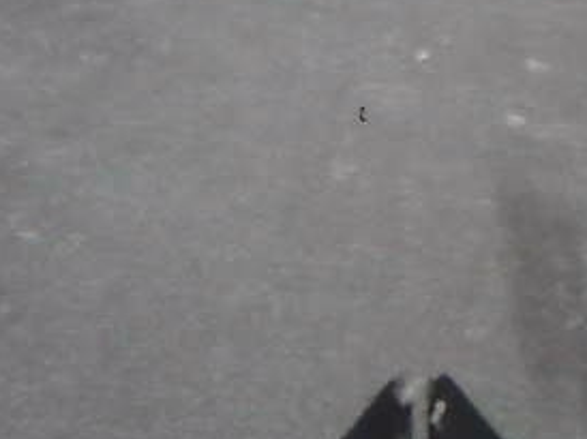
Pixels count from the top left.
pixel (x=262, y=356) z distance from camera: 322 millimeters
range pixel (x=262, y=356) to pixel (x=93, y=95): 200 millimeters
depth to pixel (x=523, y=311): 344 millimeters
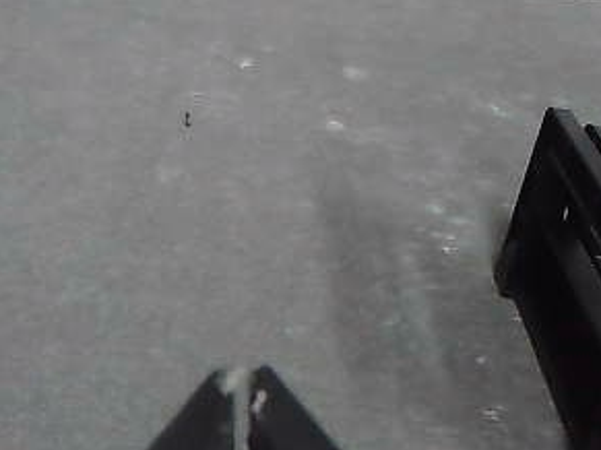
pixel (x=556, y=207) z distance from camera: 338 millimeters
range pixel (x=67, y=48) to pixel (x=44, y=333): 250 millimeters
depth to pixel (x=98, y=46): 532 millimeters
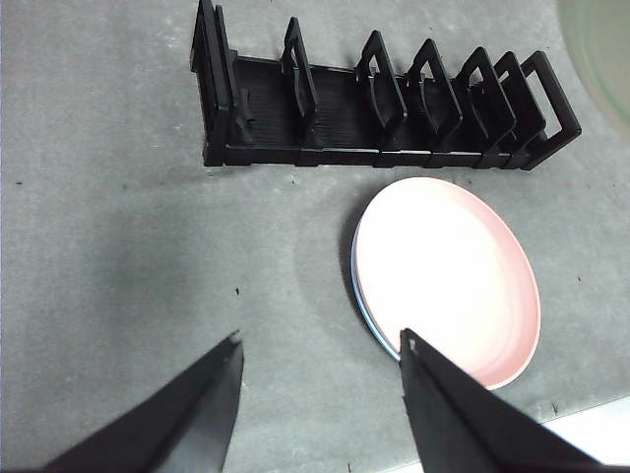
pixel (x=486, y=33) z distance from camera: 641 millimeters
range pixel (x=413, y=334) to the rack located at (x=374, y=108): 379 millimeters
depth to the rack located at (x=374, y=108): 458 millimeters
